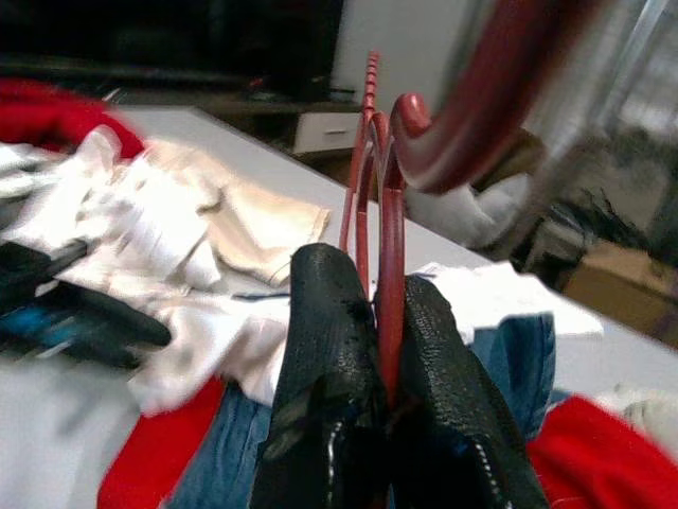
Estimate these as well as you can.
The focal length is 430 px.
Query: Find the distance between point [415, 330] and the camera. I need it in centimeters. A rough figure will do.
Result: 7cm
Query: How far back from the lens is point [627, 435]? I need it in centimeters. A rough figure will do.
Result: 22cm
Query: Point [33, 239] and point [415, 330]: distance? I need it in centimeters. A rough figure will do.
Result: 45cm
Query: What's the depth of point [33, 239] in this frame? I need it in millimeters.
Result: 403mm
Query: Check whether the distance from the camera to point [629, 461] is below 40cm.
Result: yes
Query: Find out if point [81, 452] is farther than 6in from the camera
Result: yes
